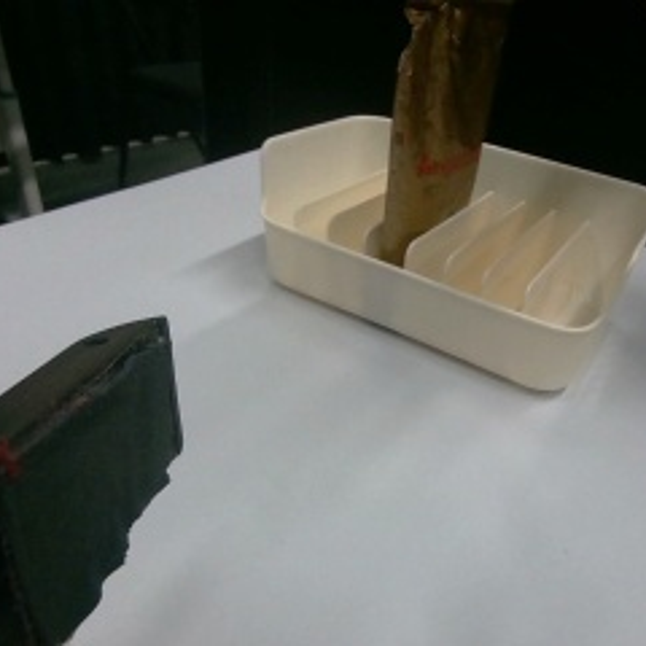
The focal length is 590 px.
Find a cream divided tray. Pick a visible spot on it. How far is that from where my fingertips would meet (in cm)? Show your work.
Where the fingertips would meet: pixel (456, 362), depth ≈ 11.4 cm
Cream divided tray: pixel (499, 294), depth ≈ 34.0 cm
Ahead = object depth - fingertip depth = 34.0 - 11.4 = 22.6 cm
Right of the fingertips ≈ 4.4 cm
Down from the fingertips ≈ -2.4 cm
Distance = sqrt(ahead^2 + right^2 + down^2) = sqrt(22.6^2 + 4.4^2 + (-2.4)^2) = 23.1 cm
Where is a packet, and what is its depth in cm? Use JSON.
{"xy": [450, 55], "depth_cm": 29.1}
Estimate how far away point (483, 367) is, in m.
0.338
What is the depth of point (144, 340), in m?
0.077
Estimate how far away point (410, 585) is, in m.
0.223
